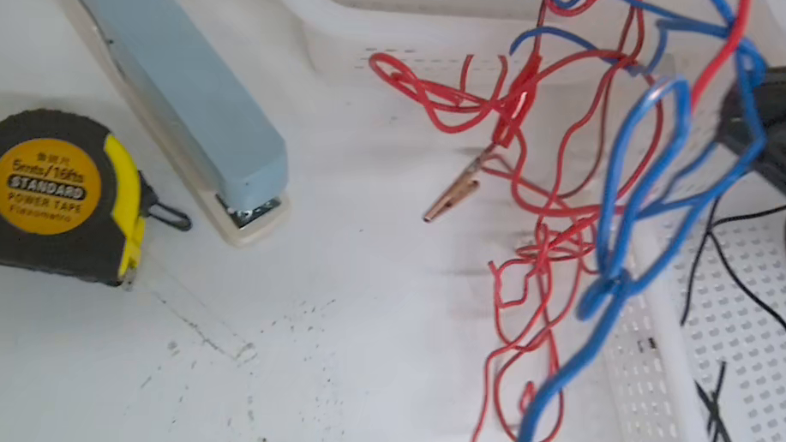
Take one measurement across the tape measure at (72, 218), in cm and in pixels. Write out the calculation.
Actual size ≈ 6.7 cm
Edges: (62, 274), (91, 119)
Size in the image = √((91 − 62)² + (274 − 119)²) = 158 px
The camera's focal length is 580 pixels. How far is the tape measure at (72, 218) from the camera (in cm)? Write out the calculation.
Depth = focal length × actual size ÷ size in the image = 580 × 6.7 ÷ 158 = 24.6 cm
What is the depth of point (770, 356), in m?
0.417
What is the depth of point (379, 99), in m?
0.358
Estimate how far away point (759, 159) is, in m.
0.174
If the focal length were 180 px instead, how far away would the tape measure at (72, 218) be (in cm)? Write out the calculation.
Depth = focal length × actual size ÷ size in the image = 180 × 6.7 ÷ 158 = 7.6 cm
